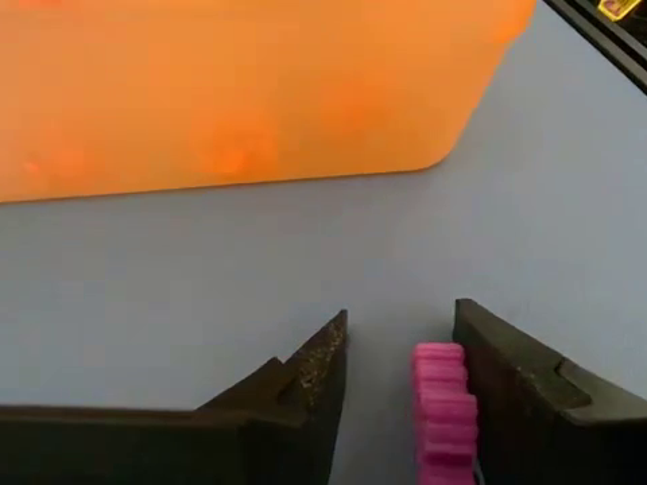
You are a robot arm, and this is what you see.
which is deeper pixel (305, 72) or pixel (494, 462)
Answer: pixel (305, 72)
How far off is the magenta-pink ridged trinket at (442, 403) from whoever took this picture?
Answer: 9.0 cm
Is it more than 10 cm from the camera to pixel (479, 354)? (yes/no)
Answer: no
What's the camera's distance to pixel (317, 41)?
Answer: 10.9 cm
